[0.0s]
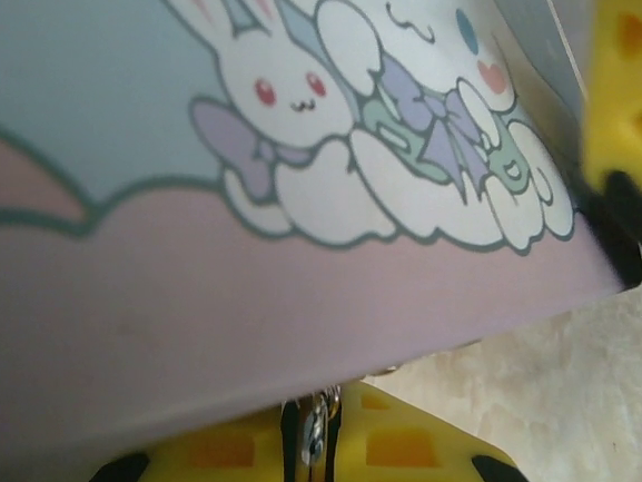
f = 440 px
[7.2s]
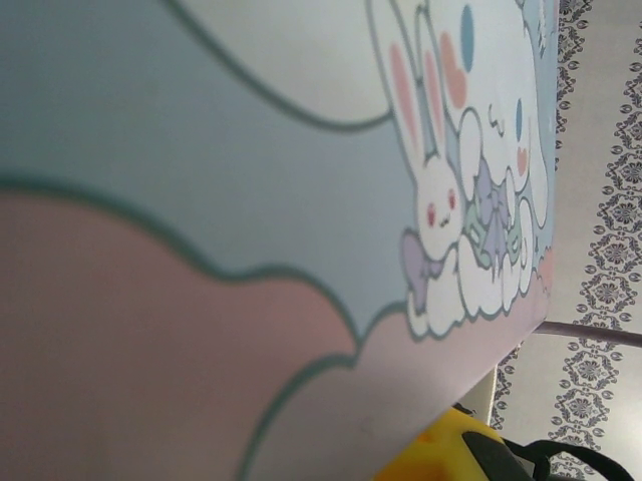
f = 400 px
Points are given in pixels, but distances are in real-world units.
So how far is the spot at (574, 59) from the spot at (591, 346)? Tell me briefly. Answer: Roughly 431 mm in a straight line.
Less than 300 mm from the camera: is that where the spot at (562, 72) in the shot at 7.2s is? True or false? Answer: false
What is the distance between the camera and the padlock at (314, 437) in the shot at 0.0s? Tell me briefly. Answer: Somewhere near 69 mm.
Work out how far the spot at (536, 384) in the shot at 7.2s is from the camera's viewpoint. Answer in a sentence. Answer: It's 607 mm away.
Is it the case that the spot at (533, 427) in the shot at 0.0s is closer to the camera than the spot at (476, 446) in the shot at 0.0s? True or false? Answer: false
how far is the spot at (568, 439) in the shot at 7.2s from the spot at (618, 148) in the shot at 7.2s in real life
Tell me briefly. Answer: Straight line: 442 mm.
